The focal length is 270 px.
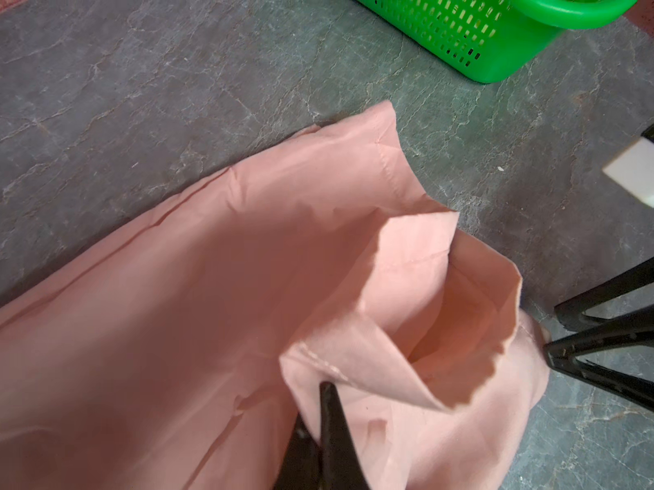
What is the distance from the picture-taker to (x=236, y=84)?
0.263 m

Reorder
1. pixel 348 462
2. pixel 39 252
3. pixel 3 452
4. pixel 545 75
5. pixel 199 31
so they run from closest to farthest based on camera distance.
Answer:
pixel 348 462 < pixel 3 452 < pixel 39 252 < pixel 199 31 < pixel 545 75

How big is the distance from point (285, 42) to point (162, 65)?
0.123 meters

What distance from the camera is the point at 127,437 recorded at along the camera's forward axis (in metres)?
0.171

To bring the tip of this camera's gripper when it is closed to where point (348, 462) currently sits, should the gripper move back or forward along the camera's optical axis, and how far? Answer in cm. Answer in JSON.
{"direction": "back", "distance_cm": 3.1}

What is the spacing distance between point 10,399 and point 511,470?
33.5cm

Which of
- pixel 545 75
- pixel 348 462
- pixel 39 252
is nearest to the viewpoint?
pixel 348 462

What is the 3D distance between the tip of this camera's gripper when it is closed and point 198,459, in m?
0.129

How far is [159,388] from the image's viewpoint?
0.181 metres

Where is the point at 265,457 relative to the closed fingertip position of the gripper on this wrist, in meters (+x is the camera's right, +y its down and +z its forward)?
(-0.034, 0.070, 0.073)

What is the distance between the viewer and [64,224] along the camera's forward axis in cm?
21.6

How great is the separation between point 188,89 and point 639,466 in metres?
0.469

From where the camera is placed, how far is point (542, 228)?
0.255 meters

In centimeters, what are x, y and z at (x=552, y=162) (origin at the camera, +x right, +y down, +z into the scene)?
(21.9, -7.5, 27.4)

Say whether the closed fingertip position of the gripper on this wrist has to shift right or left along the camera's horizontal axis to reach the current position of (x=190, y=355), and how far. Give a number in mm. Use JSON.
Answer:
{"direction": "left", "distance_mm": 91}

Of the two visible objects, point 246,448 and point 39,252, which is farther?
point 39,252

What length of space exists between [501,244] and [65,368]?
339 mm

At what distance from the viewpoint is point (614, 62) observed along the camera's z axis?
315 mm

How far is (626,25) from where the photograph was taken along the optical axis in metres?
0.331

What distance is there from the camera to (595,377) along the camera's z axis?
0.547ft

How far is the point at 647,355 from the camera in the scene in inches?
9.25

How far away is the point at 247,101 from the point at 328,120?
78 mm

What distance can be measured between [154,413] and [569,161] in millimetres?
405

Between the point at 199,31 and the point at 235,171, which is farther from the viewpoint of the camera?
the point at 199,31

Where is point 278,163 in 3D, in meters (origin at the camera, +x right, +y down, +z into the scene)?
(-0.040, -0.062, 0.223)

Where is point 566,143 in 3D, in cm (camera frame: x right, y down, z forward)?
(23.9, -9.5, 28.1)

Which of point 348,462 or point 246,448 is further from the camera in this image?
point 246,448
